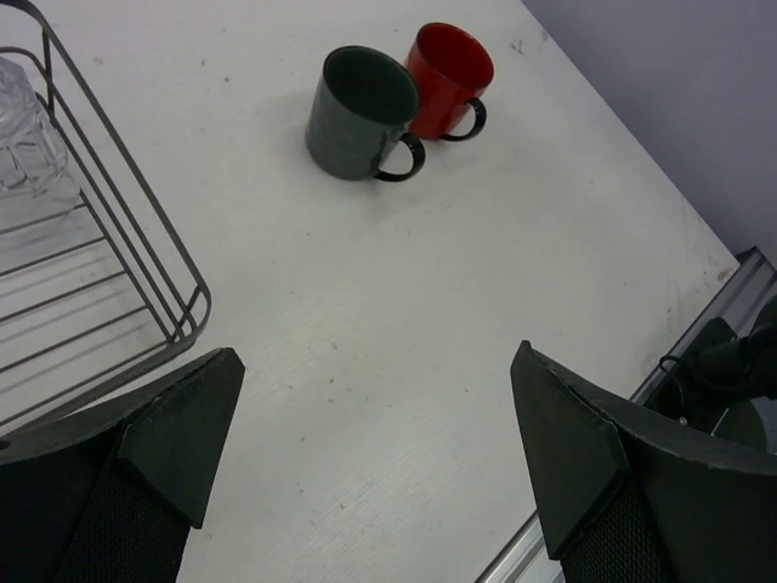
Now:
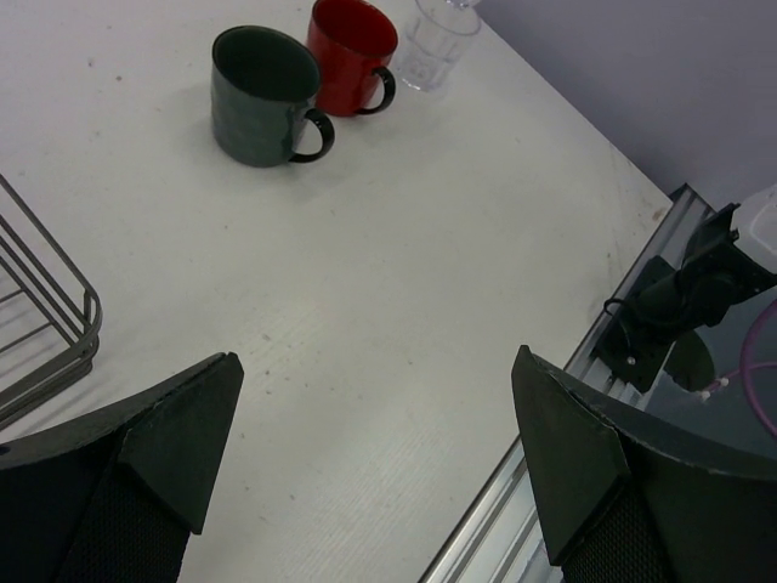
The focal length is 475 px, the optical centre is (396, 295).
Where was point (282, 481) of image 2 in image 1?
[334, 489]
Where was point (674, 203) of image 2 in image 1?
[741, 265]
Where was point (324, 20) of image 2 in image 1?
[427, 46]
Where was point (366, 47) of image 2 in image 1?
[462, 78]
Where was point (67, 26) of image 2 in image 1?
[188, 26]
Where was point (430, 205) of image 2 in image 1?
[500, 237]
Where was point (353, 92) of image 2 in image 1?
[442, 118]
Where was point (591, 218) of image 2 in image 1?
[656, 269]
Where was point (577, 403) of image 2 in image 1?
on the gripper
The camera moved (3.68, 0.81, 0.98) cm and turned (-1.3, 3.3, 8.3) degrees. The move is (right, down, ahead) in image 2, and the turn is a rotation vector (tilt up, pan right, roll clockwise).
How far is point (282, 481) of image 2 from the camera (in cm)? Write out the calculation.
Same point in image 1: (334, 489)
Lens distortion: small
With the camera's turn undone = (334, 489) rotated by (1.3, -3.3, -8.3) degrees = (335, 487)
Disparity in x = 335 - 282 = 53 px
Pixels from centre = 335 - 396 = -61 px
Depth = (focal length * move right - pixels from centre * move ahead) / disparity = (475 * 3.68 - (-61) * 0.98) / 53 = (1748 - (-59.78)) / 53 = 1807.78 / 53 = 34.1 cm
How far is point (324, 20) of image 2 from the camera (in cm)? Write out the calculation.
Same point in image 1: (427, 46)
Lens distortion: small
With the camera's turn undone = (427, 46) rotated by (1.3, -3.3, -8.3) degrees = (362, 32)
Disparity in x = 362 - 324 = 38 px
Pixels from centre = 362 - 396 = -34 px
Depth = (focal length * move right - pixels from centre * move ahead) / disparity = (475 * 3.68 - (-34) * 0.98) / 38 = (1748 - (-33.32)) / 38 = 1781.32 / 38 = 46.9 cm
